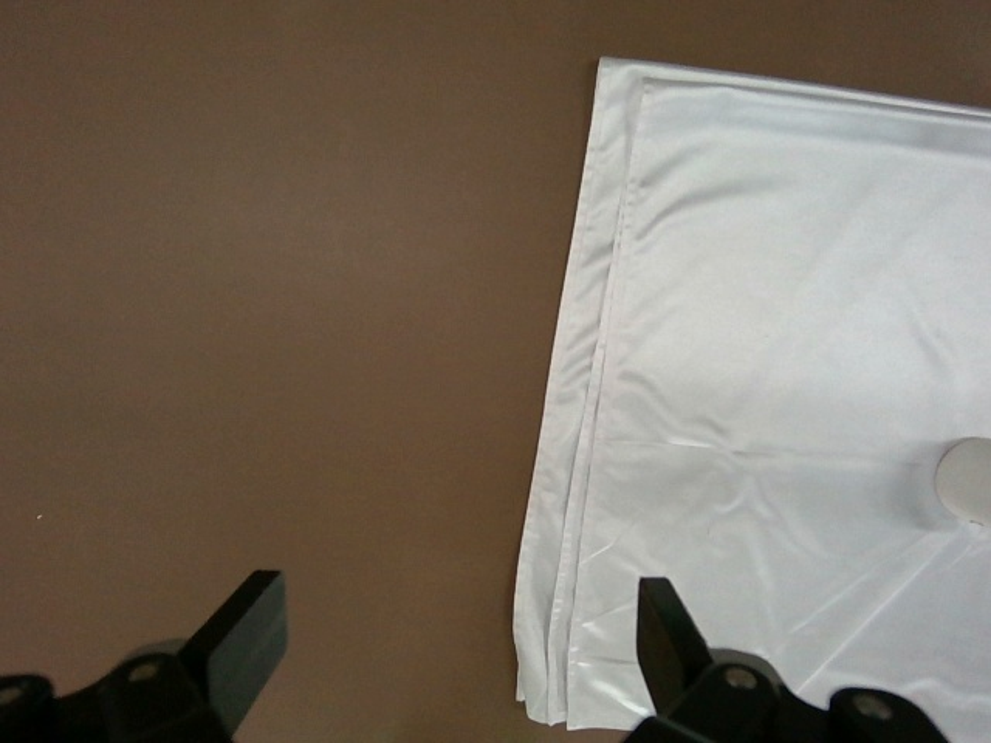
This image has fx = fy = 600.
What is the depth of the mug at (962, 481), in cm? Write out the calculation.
Physical span ≈ 8.0 cm
Edge pixels: (962, 440), (962, 517)
Span in the image = 517 - 440 = 77 px
Distance = focal length × physical span / span in the image = 600 × 8.0 / 77 = 62.3 cm
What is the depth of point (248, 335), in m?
0.61
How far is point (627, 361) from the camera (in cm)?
61.1
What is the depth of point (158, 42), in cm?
57.4
